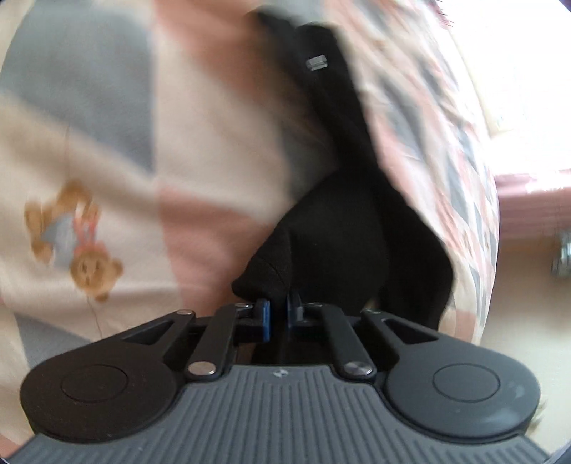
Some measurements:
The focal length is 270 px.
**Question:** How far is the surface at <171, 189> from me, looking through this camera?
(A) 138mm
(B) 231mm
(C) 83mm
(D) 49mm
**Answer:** (A)

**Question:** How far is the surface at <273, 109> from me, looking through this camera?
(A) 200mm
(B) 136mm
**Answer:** (A)

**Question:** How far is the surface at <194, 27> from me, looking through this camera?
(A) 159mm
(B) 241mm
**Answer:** (A)

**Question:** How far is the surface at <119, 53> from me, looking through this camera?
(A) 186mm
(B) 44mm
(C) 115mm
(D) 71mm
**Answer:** (C)

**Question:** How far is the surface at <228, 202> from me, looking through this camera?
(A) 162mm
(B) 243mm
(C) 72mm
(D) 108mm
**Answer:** (A)

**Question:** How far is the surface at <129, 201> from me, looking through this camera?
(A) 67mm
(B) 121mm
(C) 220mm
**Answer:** (B)

